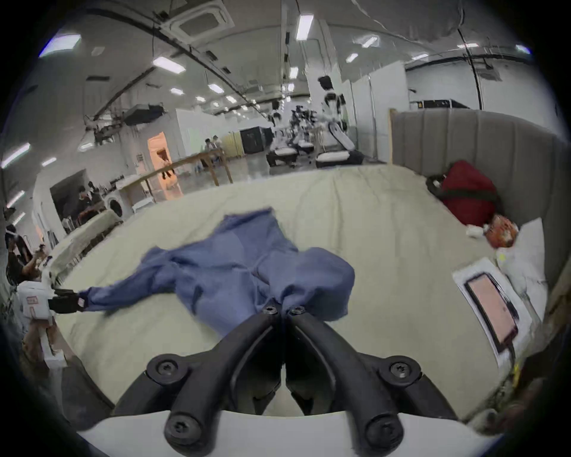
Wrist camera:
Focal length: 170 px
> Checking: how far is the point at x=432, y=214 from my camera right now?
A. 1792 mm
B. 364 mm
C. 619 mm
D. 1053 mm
B
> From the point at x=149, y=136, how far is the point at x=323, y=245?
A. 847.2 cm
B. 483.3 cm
A
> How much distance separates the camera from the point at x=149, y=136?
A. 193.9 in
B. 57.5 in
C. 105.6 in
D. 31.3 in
A
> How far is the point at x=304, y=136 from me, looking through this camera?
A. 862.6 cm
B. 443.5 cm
B
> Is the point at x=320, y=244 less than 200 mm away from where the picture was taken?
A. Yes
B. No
B
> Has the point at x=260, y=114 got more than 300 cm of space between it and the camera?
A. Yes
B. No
A
